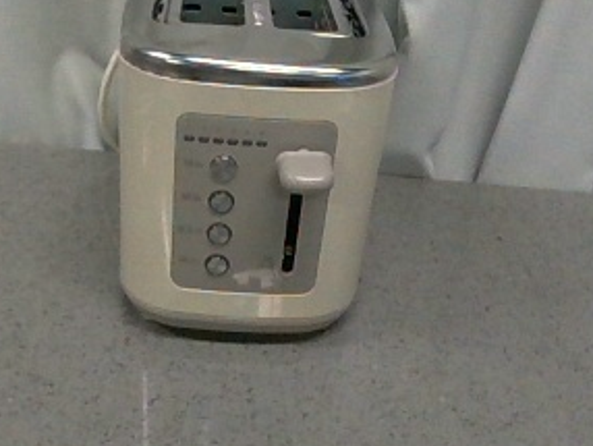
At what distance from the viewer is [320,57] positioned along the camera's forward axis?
1.431 feet

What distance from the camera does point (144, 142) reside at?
0.443 metres

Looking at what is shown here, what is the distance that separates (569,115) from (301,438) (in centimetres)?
39.0

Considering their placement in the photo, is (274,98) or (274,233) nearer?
(274,98)

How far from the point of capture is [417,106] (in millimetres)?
692

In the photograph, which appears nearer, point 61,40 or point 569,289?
point 569,289

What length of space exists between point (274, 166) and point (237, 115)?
0.036 m

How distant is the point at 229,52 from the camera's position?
16.76 inches

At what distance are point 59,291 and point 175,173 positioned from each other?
0.154 m

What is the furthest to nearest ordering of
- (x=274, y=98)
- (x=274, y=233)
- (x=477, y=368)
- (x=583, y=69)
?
1. (x=583, y=69)
2. (x=477, y=368)
3. (x=274, y=233)
4. (x=274, y=98)

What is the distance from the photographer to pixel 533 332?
22.09 inches

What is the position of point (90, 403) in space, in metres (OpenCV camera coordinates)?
(-0.116, 0.101, 0.452)

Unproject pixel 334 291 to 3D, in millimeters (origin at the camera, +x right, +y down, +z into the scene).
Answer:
(22, 41, 501)

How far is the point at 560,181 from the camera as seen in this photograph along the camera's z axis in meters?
0.739

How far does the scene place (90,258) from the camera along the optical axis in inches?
22.81

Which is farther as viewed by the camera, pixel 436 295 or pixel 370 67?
pixel 436 295

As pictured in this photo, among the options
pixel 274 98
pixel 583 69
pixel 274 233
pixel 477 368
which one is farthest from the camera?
pixel 583 69

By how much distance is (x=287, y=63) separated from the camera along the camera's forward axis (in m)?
0.425

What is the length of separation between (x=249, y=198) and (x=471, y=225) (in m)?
0.285

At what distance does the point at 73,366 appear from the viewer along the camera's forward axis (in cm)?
47.7

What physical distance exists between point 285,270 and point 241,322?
4.5 cm

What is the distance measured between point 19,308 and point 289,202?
19.8cm

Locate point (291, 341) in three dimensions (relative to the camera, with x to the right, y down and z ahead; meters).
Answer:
(-0.004, 0.075, 0.524)
